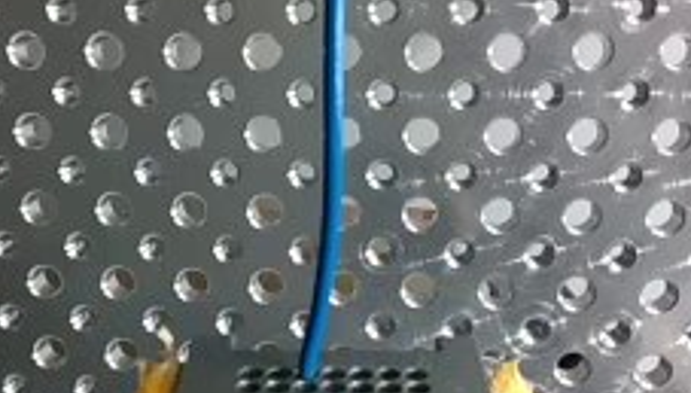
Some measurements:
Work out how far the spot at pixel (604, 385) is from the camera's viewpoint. Roughly 23.9cm.
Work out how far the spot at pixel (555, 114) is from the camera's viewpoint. Roughly 22.9cm.
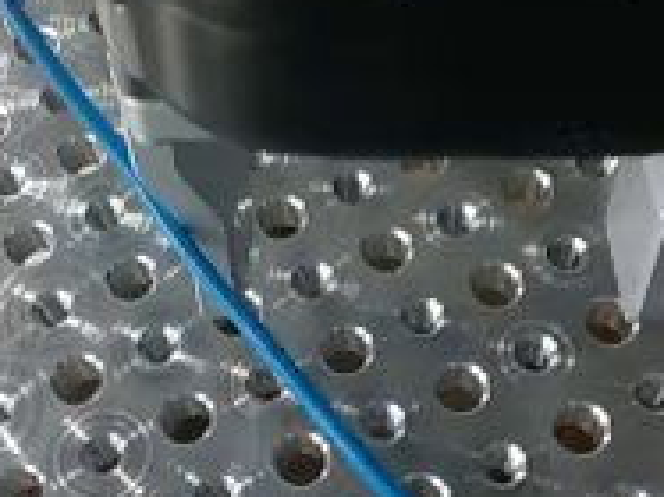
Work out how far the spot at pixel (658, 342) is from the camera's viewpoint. Roughly 17.9cm.
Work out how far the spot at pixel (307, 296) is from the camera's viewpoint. Roughly 18.7cm.
